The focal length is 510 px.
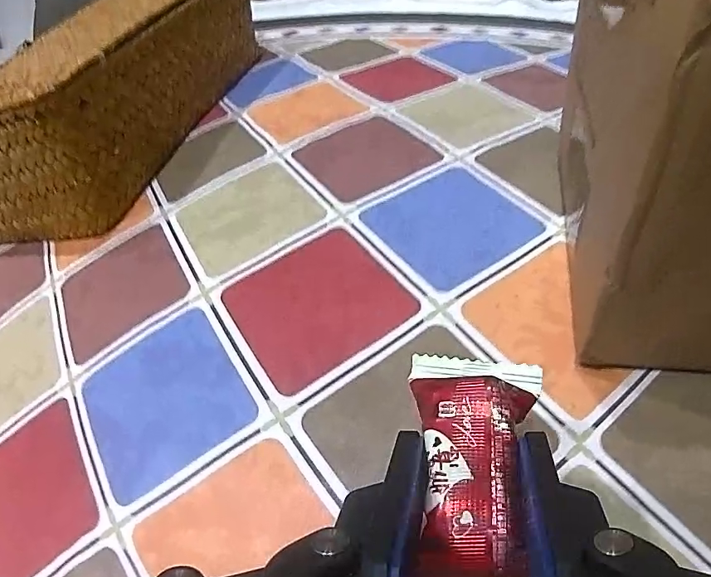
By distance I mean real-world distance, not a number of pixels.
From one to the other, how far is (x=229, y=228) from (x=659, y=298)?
198mm

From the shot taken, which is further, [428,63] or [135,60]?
[428,63]

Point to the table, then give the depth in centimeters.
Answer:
[162,385], 19.3 centimeters

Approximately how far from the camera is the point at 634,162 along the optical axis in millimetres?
114

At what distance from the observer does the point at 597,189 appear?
0.154m

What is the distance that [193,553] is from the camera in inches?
5.74

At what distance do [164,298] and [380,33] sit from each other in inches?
12.80

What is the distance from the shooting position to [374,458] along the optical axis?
0.527 ft

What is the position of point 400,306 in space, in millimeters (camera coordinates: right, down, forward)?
(18, 7, 203)

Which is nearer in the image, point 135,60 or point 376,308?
point 376,308

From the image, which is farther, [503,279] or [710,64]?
[503,279]

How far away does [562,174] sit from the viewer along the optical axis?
24.3 centimetres

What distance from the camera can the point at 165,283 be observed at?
0.760ft

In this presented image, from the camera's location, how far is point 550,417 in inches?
6.31

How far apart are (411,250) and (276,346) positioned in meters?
0.073

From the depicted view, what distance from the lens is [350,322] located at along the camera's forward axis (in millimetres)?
201

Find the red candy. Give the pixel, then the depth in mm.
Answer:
[473,492], 96 mm

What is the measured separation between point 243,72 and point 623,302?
35.8 centimetres

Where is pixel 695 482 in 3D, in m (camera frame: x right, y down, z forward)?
(0.110, 0.065, 0.133)
